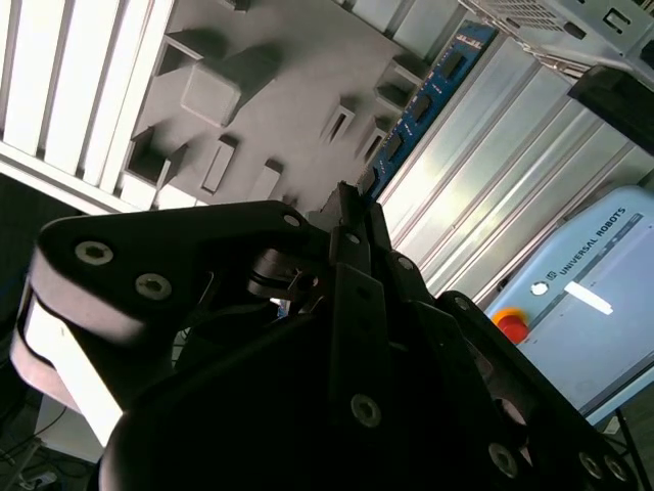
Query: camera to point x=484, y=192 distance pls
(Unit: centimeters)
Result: Looks like 39.1 cm.
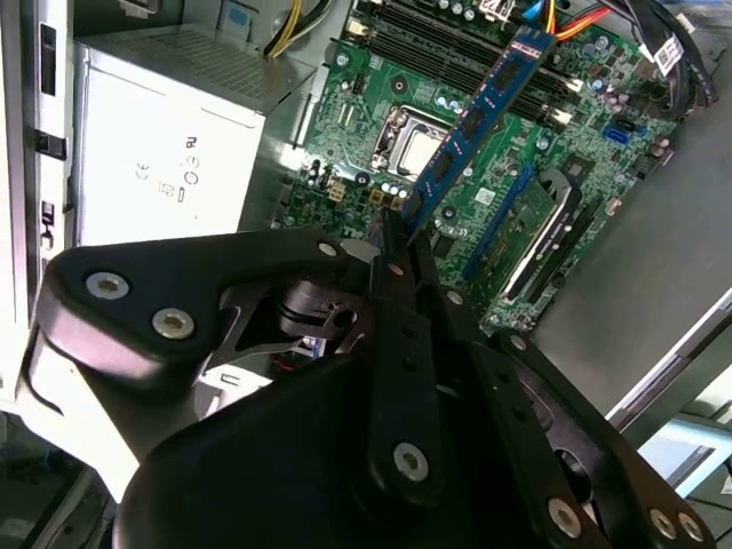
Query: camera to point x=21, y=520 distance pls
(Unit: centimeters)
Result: Looks like 180.3 cm.
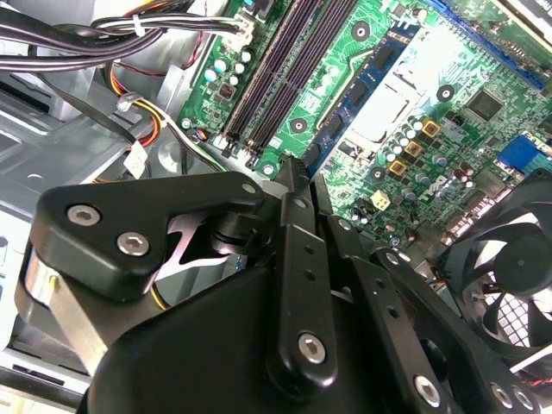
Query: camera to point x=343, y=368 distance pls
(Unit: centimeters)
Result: Looks like 7.1 cm.
